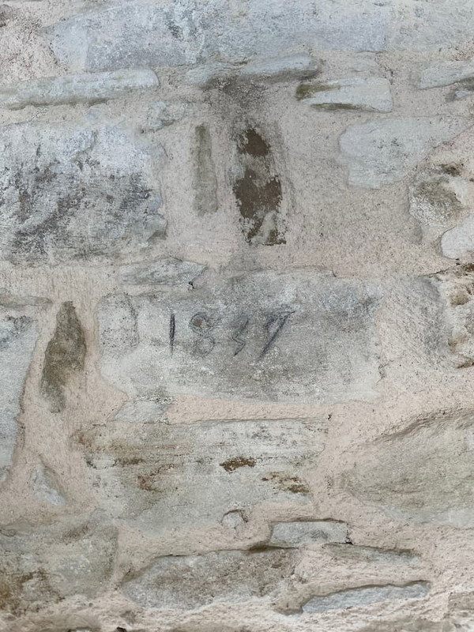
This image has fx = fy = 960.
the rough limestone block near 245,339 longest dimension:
1.5 ft
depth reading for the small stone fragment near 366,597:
5.1 ft
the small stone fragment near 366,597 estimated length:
0.7 ft
